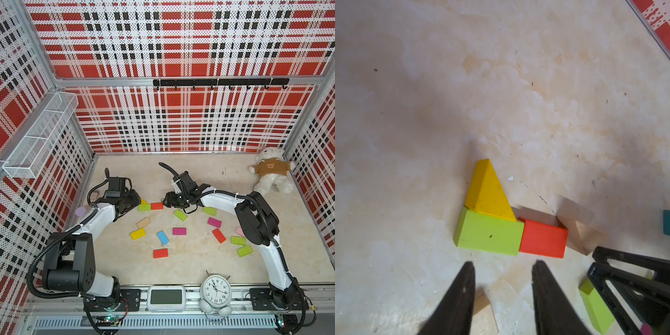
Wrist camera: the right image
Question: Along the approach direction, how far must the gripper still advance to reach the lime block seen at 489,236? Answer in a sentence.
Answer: The forward offset of the lime block seen at 489,236 from the gripper's fingertips along the gripper's pointing direction is 59 millimeters.

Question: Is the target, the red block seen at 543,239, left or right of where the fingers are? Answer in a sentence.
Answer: From the hand's current position, the red block seen at 543,239 is to the right.

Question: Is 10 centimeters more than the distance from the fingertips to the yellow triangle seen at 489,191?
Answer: Yes.

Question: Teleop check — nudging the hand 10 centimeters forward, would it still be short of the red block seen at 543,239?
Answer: No.

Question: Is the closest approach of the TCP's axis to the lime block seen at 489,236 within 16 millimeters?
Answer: No.

